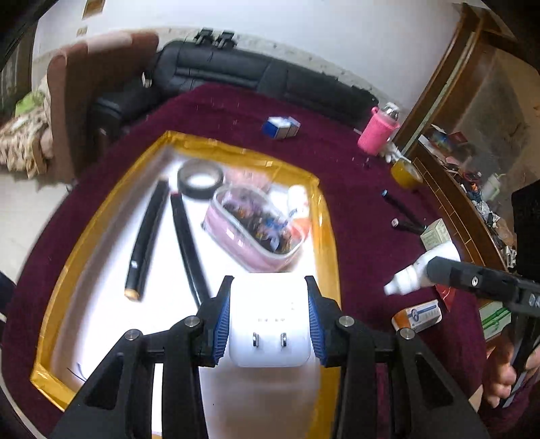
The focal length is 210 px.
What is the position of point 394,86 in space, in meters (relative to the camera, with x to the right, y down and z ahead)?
(1.128, -1.263, 1.293)

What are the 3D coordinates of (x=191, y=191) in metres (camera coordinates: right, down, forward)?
(-0.090, -0.041, 0.226)

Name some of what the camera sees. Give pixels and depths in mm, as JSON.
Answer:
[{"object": "gold-rimmed tray", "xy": [323, 215], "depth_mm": 231}, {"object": "white plug adapter", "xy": [270, 321], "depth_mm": 91}]

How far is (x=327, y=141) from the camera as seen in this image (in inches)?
19.88

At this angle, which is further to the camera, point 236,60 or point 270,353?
point 236,60

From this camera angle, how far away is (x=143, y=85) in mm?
971

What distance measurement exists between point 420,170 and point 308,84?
1012 millimetres

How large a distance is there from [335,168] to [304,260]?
0.269m

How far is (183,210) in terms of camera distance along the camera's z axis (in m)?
0.207

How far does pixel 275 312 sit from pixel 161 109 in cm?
45.4

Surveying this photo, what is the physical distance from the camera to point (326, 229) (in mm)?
219

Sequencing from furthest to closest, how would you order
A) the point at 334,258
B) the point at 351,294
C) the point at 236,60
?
the point at 236,60 → the point at 351,294 → the point at 334,258

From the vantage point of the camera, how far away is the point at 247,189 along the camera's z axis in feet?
0.743

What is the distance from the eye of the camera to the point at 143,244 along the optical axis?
0.166 metres

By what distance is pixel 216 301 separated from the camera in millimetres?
91

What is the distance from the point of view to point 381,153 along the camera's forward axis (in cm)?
61.6

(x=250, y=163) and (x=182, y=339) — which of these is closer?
(x=182, y=339)

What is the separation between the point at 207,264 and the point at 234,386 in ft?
0.373
